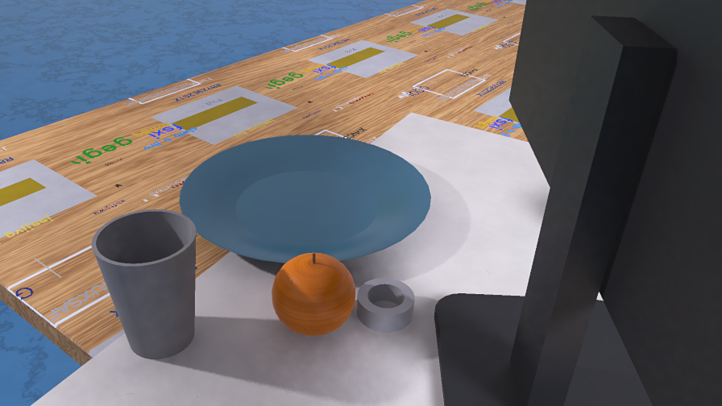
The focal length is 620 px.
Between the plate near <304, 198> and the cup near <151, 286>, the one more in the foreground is the cup.
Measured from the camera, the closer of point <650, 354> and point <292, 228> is point <650, 354>.
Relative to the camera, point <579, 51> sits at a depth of 43.8 cm.
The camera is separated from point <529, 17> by 57.7 cm.
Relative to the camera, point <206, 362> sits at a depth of 48.8 cm.
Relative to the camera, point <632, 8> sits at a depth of 35.3 cm.
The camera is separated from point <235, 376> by 47.7 cm.
